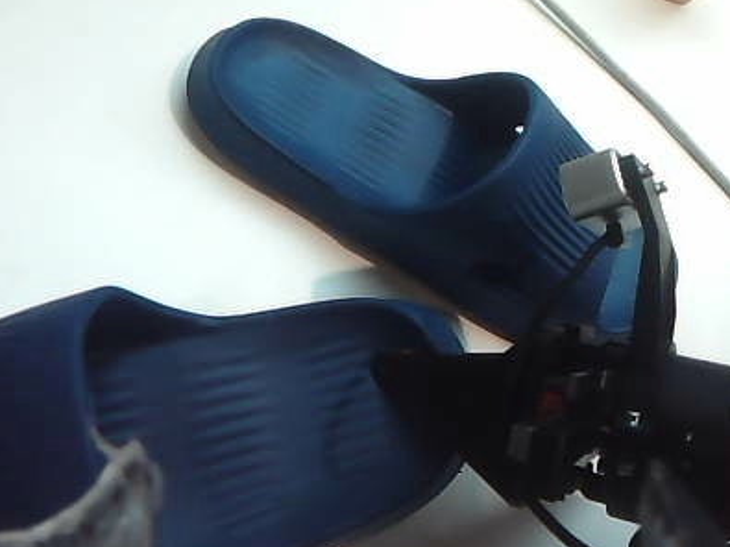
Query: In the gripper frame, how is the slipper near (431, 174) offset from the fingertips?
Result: 0.016 m to the left, then 0.141 m down, then 0.314 m forward
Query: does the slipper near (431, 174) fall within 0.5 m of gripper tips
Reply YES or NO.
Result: YES
